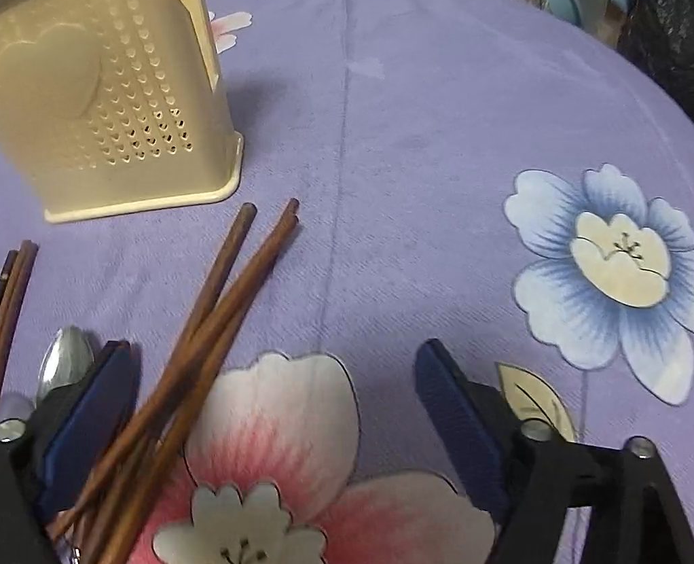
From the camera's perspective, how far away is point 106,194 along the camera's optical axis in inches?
8.09

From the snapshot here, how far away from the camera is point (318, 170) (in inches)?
8.91

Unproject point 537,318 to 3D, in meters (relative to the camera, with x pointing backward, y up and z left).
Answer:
(-0.169, -0.017, -0.084)

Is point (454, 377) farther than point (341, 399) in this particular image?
No

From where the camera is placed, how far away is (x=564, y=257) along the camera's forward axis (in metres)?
0.186

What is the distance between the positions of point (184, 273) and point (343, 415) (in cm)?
10.2

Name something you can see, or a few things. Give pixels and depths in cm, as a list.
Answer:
- spoon (66, 358): 14.5 cm
- brown chopsticks (216, 325): 16.5 cm

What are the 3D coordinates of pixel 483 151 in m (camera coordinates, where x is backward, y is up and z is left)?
(-0.228, 0.073, -0.083)

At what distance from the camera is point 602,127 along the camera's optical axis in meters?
0.239

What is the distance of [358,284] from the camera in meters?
0.184

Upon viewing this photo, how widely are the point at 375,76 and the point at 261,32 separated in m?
0.149

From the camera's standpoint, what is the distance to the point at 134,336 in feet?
0.563

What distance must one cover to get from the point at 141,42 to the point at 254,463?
17.2 cm

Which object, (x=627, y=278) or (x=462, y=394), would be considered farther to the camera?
(x=627, y=278)

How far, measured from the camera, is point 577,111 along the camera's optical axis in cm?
25.0

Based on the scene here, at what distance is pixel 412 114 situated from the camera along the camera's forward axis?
0.827ft

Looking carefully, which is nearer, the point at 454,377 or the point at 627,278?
the point at 454,377

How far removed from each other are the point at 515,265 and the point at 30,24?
24.3cm
